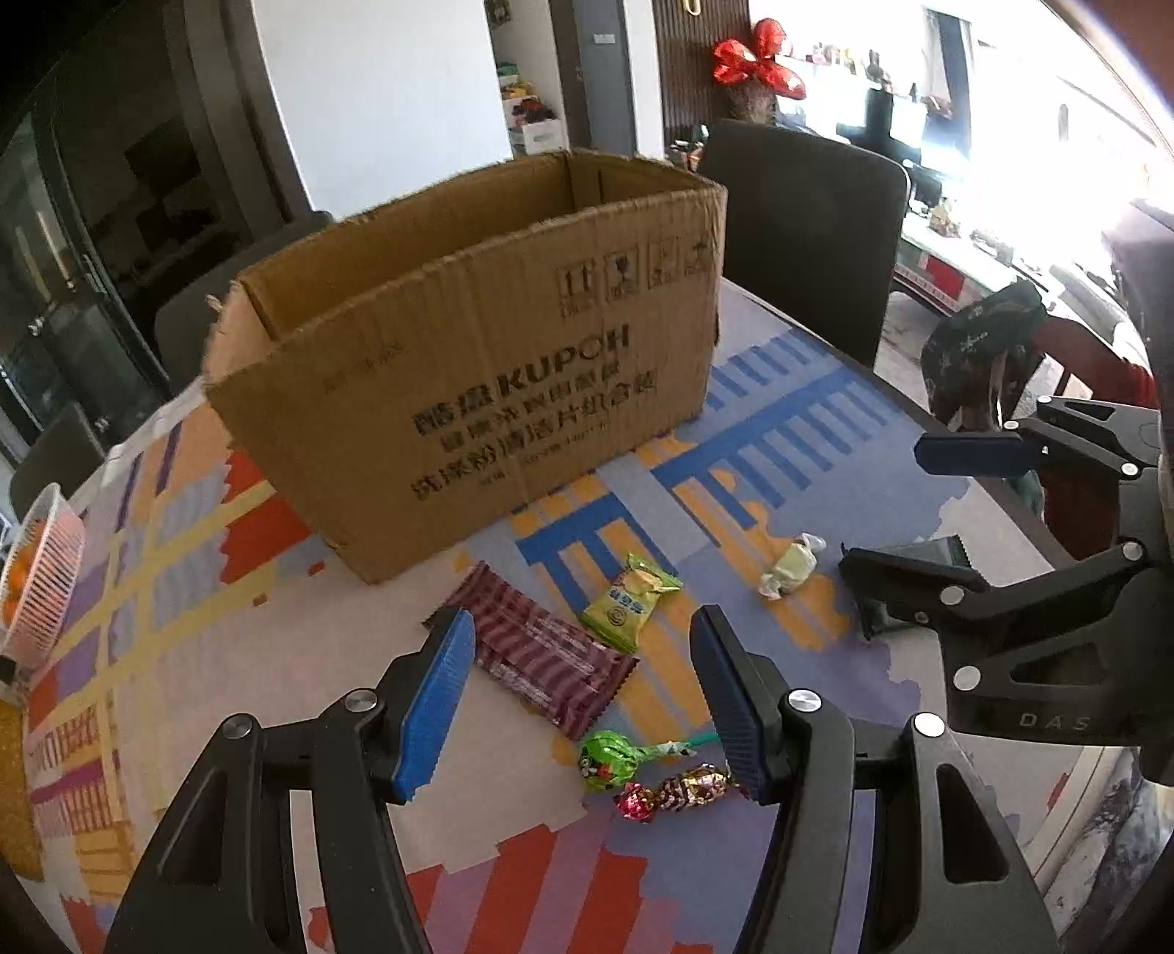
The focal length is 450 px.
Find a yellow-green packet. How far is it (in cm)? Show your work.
Position in the image: (630, 601)
Opposite edges: (602, 641), (651, 568)
Apparent size = sqrt((651 - 602)^2 + (641 - 568)^2) = 88 px
Real size ≈ 4.2 cm
Distance = focal length * real size / apparent size = 450 * 4.2 / 88 = 21.5 cm
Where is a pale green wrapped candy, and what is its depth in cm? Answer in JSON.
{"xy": [791, 565], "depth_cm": 20.4}
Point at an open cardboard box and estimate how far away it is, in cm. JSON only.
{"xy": [469, 352], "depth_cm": 16.2}
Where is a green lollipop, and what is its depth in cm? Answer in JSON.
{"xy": [613, 756], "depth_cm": 15.3}
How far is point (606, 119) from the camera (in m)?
2.400
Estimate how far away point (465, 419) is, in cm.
18.5
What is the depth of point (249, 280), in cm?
19.0
